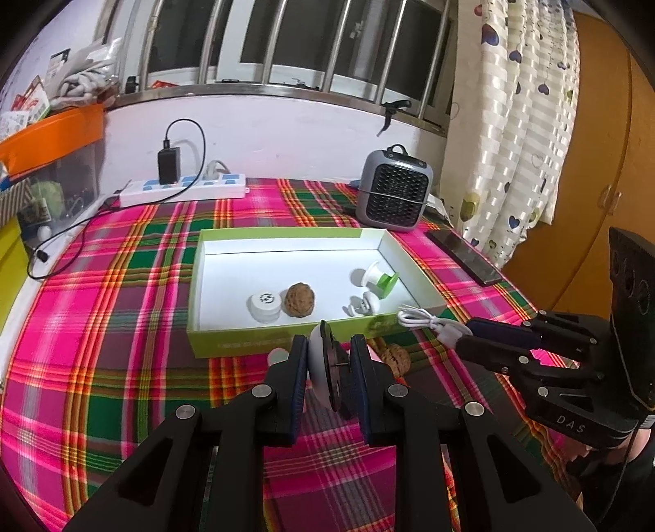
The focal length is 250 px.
Prompt: Say the depth of the small white knob located at (x=362, y=305).
Response: Roughly 24.8 cm.

Prompt: So how far away from us is the white cap located at (x=265, y=305) in this picture?
Response: 20.9 cm.

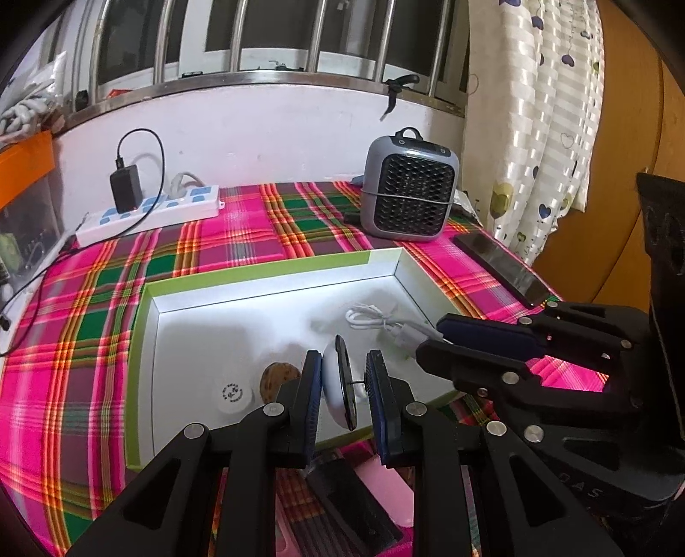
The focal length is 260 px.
Prompt: Say the depth of the white cap located at (x=231, y=392).
Response: Roughly 13.6 cm.

Prompt: So how far away from us is the round white-and-black disc located at (x=338, y=381) in this picture?
Response: 10.2 cm.

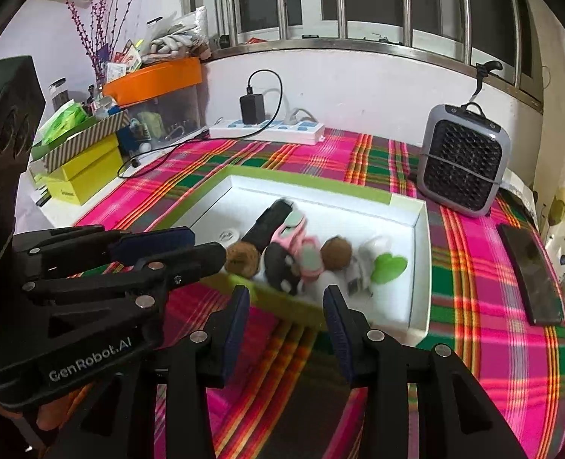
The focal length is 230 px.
Prompt: Say the depth of the point at (x=135, y=183).
Response: Roughly 35.3 cm.

Prompt: So how far away from us is the green spool located at (x=390, y=267) in this picture?
Response: 16.2 cm.

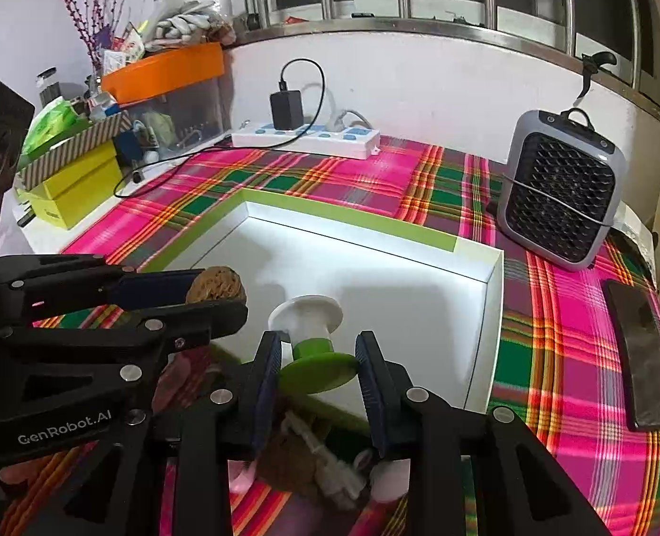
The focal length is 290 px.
Prompt: Say the depth of the green-and-white spool located at (x=313, y=343).
Response: Roughly 11.0 cm.

Prompt: So how far away from us is the point at (x=412, y=317) in this picture?
Response: 19.1 cm.

